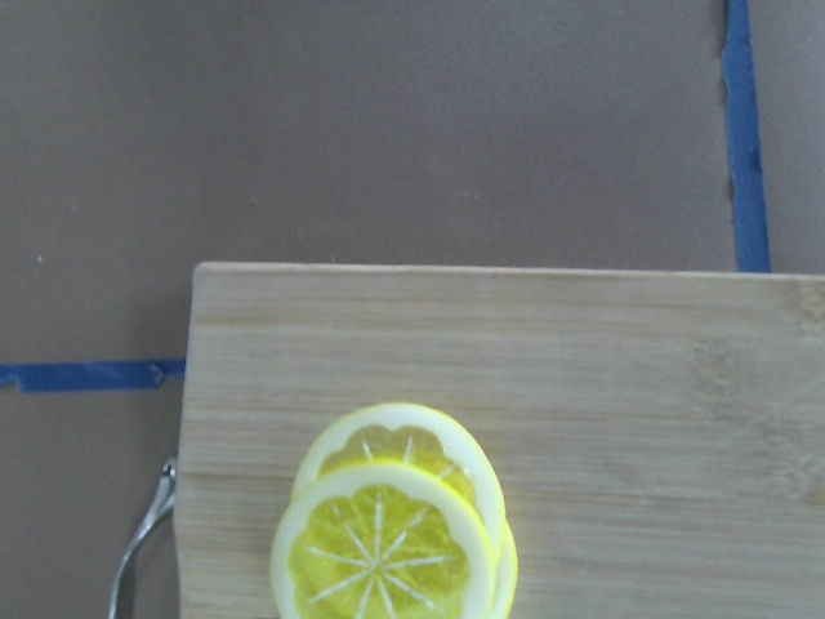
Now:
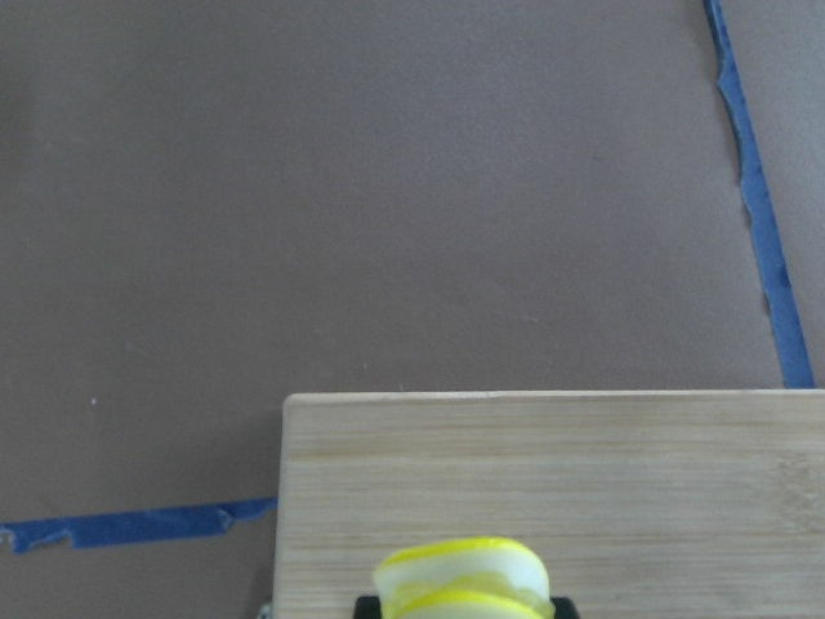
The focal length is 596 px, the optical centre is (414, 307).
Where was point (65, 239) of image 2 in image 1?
[13, 97]
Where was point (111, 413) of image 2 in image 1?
[55, 270]
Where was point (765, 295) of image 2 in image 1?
[730, 180]
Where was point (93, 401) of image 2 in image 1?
[38, 259]
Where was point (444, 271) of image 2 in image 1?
[386, 141]
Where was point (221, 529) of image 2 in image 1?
[153, 384]
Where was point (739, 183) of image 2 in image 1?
[720, 54]
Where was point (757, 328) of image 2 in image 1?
[716, 215]
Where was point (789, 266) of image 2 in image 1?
[764, 149]
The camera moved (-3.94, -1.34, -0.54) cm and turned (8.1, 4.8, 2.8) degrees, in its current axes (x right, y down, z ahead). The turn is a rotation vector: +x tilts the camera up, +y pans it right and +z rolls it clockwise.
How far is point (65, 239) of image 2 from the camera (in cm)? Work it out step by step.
Match in image 1: (13, 97)
Lens distortion: small
Corrected for the turn = (13, 97) rotated by (-8.1, -4.8, -2.8) degrees = (-55, 199)
Disparity in x = -55 - 65 = -120 px
Pixels from centre = -55 - 414 = -469 px
Depth = (focal length * move right - pixels from centre * move ahead) / disparity = (596 * (-3.94) - (-469) * (-0.54)) / (-120) = (-2348.24 - 253.26) / (-120) = -2601.5 / (-120) = 21.7 cm
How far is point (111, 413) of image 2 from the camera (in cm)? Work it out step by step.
Match in image 1: (55, 270)
Lens distortion: small
Corrected for the turn = (55, 270) rotated by (-8.1, -4.8, -2.8) degrees = (-18, 375)
Disparity in x = -18 - 111 = -129 px
Pixels from centre = -18 - 414 = -432 px
Depth = (focal length * move right - pixels from centre * move ahead) / disparity = (596 * (-3.94) - (-432) * (-0.54)) / (-129) = (-2348.24 - 233.28) / (-129) = -2581.52 / (-129) = 20.0 cm
